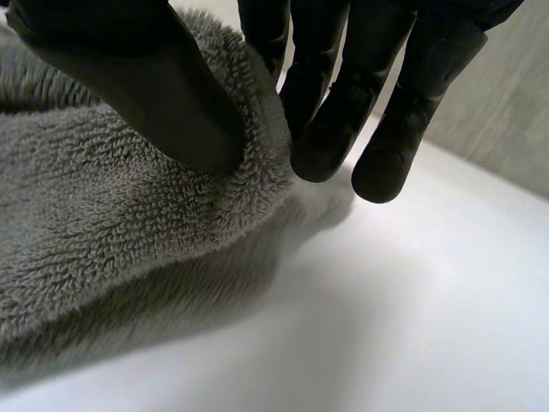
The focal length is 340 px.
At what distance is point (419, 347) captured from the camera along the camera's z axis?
286 mm

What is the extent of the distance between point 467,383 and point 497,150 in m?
0.389

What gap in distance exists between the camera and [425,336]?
294 mm

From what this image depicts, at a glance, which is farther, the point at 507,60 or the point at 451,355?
the point at 507,60

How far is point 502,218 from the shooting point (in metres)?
0.426

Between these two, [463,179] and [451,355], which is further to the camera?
[463,179]

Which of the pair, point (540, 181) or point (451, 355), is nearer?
point (451, 355)

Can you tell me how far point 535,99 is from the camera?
1.560ft

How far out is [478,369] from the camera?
10.98 inches

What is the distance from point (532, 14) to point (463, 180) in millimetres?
244

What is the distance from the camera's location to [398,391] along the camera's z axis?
0.844 feet

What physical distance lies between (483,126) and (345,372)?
1.504 ft

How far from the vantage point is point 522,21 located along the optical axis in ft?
1.544

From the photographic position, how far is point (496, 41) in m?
0.496

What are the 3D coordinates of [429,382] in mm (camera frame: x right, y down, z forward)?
(125, 142, 266)

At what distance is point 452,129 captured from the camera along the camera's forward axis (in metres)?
0.560

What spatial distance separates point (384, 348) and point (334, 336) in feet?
0.143

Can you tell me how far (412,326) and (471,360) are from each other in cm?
5.3

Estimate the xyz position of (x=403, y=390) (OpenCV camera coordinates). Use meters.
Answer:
(0.102, 0.145, 0.258)

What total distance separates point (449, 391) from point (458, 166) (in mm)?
361

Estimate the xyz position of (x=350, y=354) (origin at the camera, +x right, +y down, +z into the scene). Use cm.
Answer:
(6.4, 12.3, 27.3)
